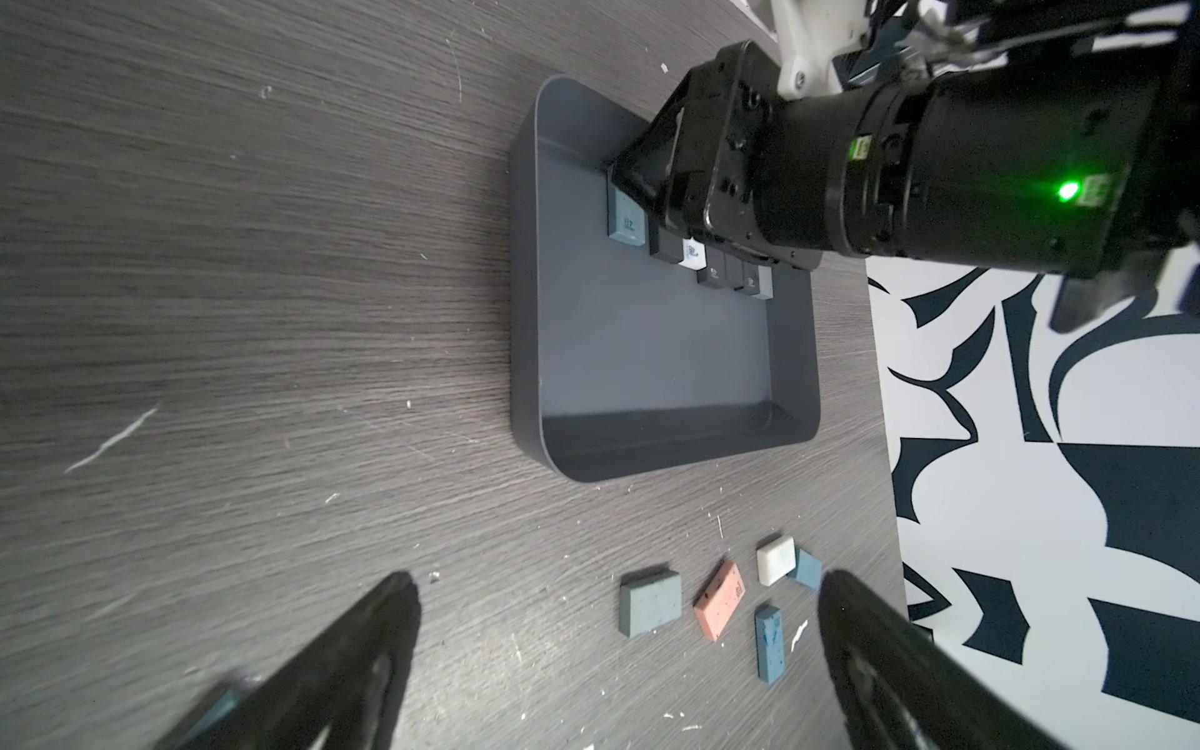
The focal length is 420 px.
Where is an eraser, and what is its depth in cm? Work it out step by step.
Position in the image: (714, 607)
Endpoints: (702, 629), (738, 568)
Apparent span = √((738 - 702)² + (629 - 568)²) = 71 px
True span ≈ 4.9 cm
Distance from the camera = focal length × true span / apparent span = 420 × 4.9 / 71 = 29.0 cm
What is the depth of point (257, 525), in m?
0.148
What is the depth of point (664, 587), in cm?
26.1
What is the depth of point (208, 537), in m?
0.140
